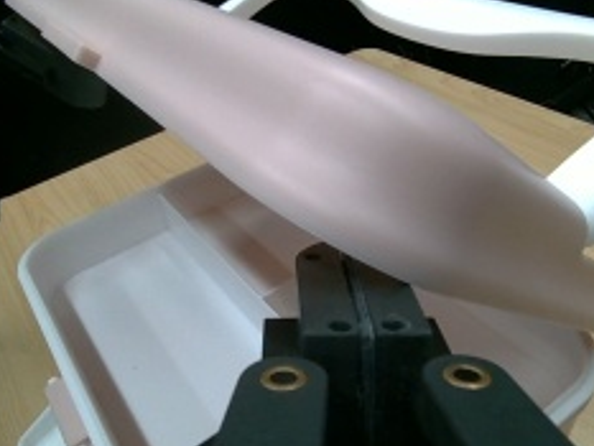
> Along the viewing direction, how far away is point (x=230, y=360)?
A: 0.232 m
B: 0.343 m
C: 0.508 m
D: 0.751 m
A
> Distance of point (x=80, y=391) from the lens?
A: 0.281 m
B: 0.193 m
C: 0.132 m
B
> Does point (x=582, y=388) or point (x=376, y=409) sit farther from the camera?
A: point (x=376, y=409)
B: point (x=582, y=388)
B
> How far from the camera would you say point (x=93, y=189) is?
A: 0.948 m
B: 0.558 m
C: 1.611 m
B
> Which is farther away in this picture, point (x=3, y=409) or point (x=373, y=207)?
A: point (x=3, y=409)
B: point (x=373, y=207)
A
